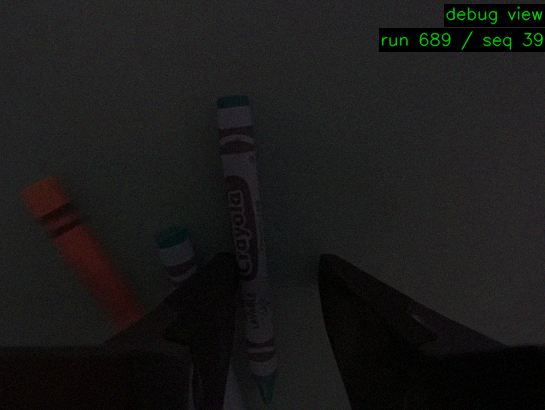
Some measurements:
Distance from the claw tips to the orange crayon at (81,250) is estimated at 0.056 m.
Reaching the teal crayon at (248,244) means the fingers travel 0.008 m left, 0.015 m up and 0.012 m back.
